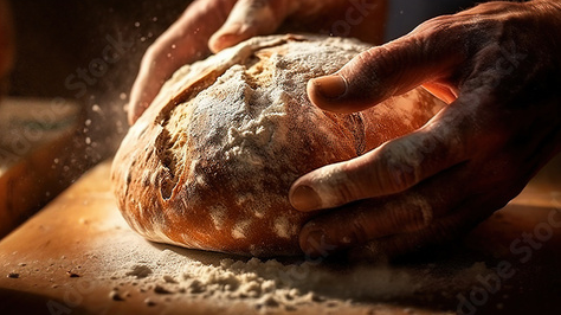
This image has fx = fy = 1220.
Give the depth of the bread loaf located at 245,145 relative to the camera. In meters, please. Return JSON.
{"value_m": 0.770}
